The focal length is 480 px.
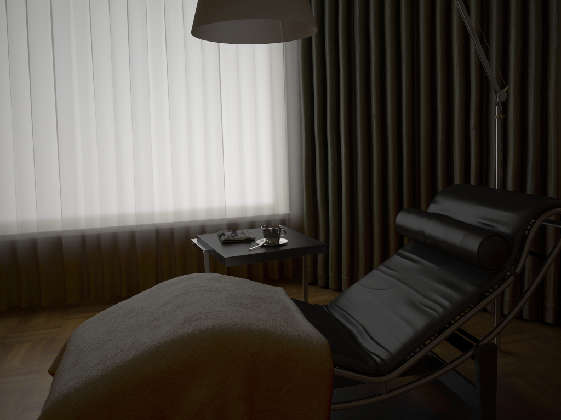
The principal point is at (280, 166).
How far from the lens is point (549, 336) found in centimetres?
240

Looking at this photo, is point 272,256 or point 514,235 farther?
point 272,256

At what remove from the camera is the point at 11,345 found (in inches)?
97.2

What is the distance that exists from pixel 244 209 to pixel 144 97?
958mm

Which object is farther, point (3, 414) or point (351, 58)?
point (351, 58)

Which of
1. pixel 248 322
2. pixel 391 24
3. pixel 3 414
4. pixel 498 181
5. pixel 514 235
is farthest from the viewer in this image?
pixel 391 24

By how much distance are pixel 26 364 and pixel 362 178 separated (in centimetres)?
203

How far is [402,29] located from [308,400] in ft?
7.04

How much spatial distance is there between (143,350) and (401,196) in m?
2.02

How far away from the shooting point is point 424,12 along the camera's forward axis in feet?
9.06

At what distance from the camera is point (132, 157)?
304cm

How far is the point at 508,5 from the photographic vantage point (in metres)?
2.57

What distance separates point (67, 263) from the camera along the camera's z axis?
294cm

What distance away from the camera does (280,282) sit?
3.36 meters

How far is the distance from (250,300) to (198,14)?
0.98 m

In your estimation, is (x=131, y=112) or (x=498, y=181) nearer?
(x=498, y=181)

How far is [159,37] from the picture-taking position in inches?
119

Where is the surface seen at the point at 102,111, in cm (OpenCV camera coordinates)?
(-109, -34, 296)

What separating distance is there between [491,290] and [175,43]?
2364mm

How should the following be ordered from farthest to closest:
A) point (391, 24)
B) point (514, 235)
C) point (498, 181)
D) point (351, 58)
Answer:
point (351, 58), point (391, 24), point (498, 181), point (514, 235)

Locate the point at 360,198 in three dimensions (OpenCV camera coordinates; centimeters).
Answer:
(49, 20, 300)

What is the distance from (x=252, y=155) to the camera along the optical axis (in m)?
3.24

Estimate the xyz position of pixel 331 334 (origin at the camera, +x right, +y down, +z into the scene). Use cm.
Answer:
(18, 58, 165)
